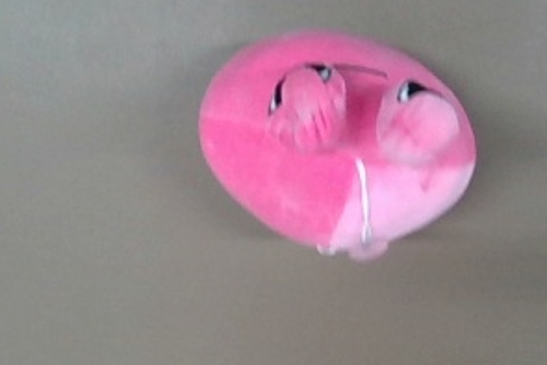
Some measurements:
10cm: is the toy @ (334, 138) wider than that? Yes or no? -> yes
how far away is the toy @ (334, 138) from the camera in this shot -> In this image, the depth of the toy @ (334, 138) is roughly 42.4cm.
